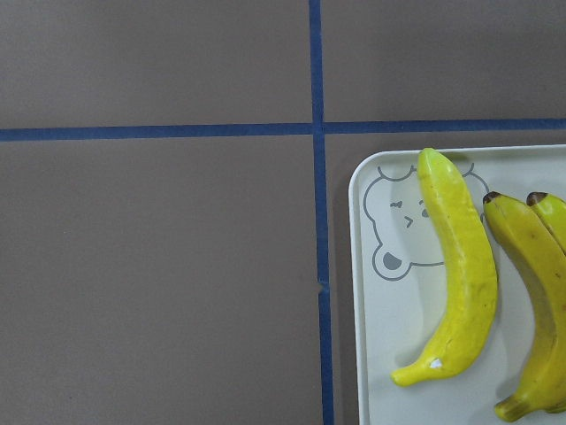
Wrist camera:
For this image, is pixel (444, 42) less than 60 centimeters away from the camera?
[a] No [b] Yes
b
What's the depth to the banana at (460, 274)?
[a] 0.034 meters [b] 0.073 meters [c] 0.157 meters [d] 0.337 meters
d
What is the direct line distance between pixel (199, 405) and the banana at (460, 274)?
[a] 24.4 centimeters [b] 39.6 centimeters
a
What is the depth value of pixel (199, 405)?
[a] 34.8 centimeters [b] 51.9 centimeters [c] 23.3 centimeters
a
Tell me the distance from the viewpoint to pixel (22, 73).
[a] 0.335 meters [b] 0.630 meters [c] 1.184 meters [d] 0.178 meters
a
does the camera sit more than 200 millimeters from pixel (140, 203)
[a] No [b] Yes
b
